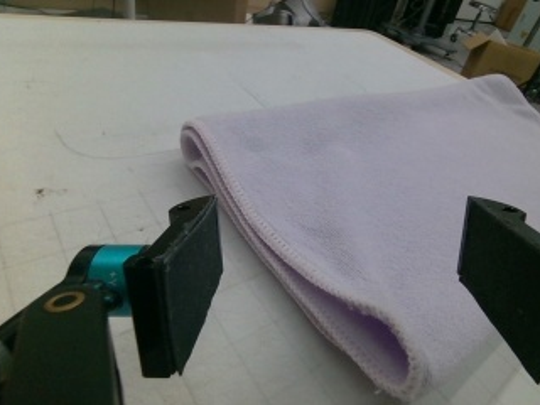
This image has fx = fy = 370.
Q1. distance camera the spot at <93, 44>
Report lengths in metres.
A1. ~0.327 m

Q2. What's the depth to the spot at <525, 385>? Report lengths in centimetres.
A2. ~14.4 cm

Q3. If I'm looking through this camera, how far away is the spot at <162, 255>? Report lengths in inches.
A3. ~2.7 in

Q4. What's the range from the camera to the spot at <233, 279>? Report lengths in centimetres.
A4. ~16.3 cm

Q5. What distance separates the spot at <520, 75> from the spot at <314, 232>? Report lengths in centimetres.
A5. ~288.3 cm

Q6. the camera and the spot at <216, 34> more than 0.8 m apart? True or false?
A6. False

